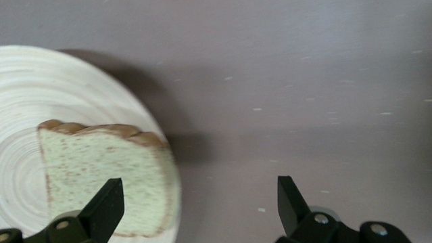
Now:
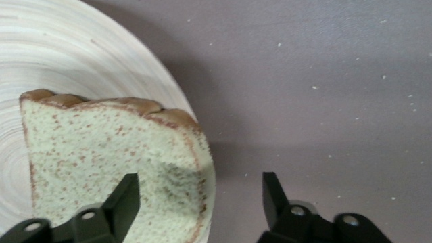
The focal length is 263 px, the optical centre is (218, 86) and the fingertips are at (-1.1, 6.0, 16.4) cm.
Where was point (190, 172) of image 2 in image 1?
[160, 177]
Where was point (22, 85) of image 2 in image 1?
[38, 117]
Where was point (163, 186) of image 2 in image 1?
[141, 187]
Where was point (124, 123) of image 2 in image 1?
[112, 144]
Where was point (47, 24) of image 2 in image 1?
[55, 74]
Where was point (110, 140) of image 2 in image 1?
[103, 156]
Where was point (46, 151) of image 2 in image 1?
[58, 165]
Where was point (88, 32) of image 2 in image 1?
[84, 79]
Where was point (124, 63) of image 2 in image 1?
[112, 99]
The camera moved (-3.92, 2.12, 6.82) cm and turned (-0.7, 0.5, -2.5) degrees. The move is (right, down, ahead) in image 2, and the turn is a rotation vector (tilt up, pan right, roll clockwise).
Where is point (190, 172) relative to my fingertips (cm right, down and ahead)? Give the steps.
Match in image 1: (160, 177)
Lens distortion: small
Corrected for the turn = (160, 177) rotated by (0.7, -0.5, 2.5) degrees = (154, 171)
Disparity in x = 154 - 190 = -36 px
Pixels from centre = 154 - 218 = -64 px
Depth = (focal length * move right - pixels from centre * move ahead) / disparity = (263 * (-3.92) - (-64) * 6.82) / (-36) = (-1030.96 - (-436.48)) / (-36) = -594.48 / (-36) = 16.5 cm
Right of the camera = (x - centre x) * depth / focal length = (190 - 218) * 16.5 / 263 = -1.8 cm
Down from the camera = (y - centre y) * depth / focal length = (172 - 86) * 16.5 / 263 = 5.4 cm
From the fingertips = (right, down, depth) - fingertips = (-1.8, 5.4, 16.5) - (-1.1, 6.0, 16.4) = (-0.7, -0.6, 0.1) cm
Would closing now pinch that exact spot? yes
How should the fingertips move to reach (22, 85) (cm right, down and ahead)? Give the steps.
Match in image 1: (38, 117)
Lens distortion: small
Corrected for the turn = (38, 117) rotated by (0.7, -0.5, 2.5) degrees = (34, 106)
Disparity in y = 106 - 85 = 21 px
Pixels from centre = 106 - 86 = 20 px
Depth = (focal length * move down - pixels from centre * move ahead) / disparity = (263 * 2.12 - 20 * 6.82) / 21 = (557.56 - 136.4) / 21 = 421.16 / 21 = 20.1 cm
Right of the camera: about -15.2 cm
Down from the camera: about -0.1 cm
From the fingertips = (right, down, depth) - fingertips = (-15.2, -0.1, 20.1) - (-1.1, 6.0, 16.4) = (-14.1, -6.1, 3.7) cm
Would closing now pinch that exact spot? no
